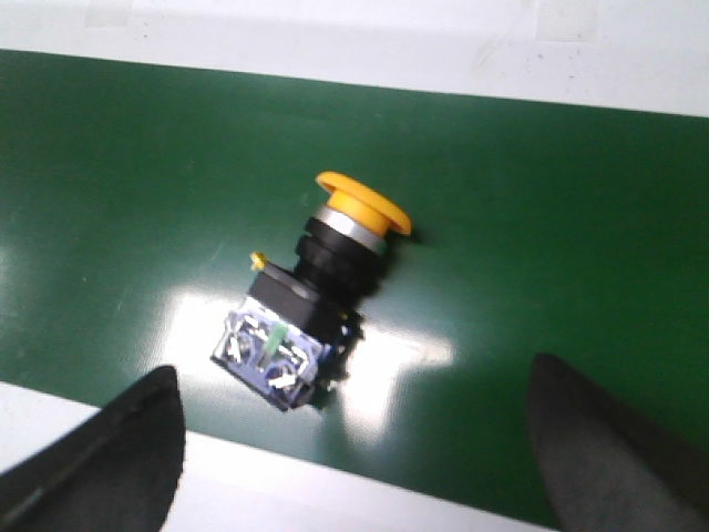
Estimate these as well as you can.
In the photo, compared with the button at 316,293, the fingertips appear lower.
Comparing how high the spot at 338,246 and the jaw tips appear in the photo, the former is higher.
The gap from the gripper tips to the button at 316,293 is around 2.6 inches.
